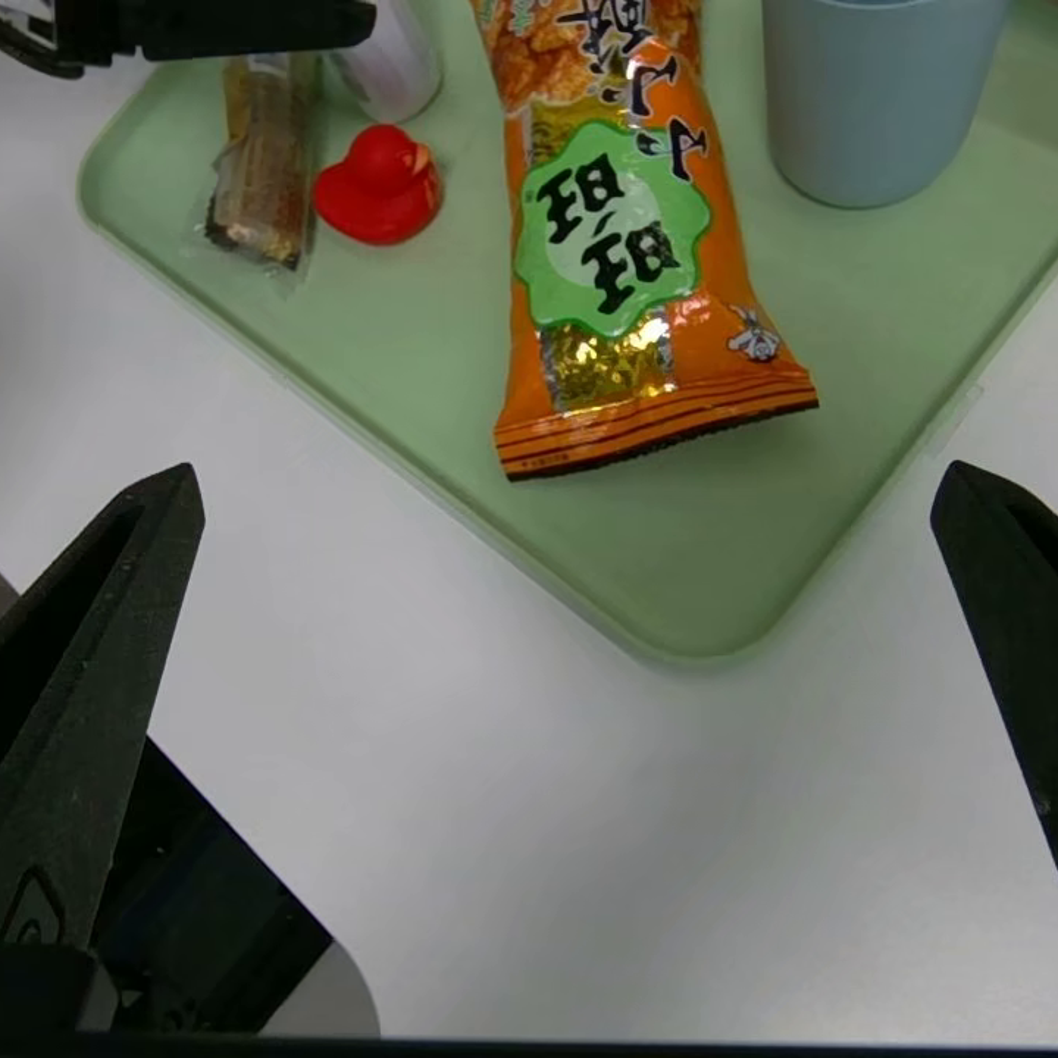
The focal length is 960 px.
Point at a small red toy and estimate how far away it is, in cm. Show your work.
Pixel: (379, 188)
Opposite edges: (341, 231), (425, 147)
Size in the image = sqrt((425 - 341)**2 + (231 - 147)**2) = 119 px
True size ~ 4.7 cm
Distance = focal length * true size / size in the image = 960 * 4.7 / 119 = 37.9 cm
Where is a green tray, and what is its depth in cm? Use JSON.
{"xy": [681, 541], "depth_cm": 33.0}
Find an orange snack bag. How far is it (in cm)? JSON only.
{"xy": [647, 365], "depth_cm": 31.8}
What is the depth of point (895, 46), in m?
0.258
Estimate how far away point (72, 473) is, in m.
0.416
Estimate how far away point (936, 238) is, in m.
0.333
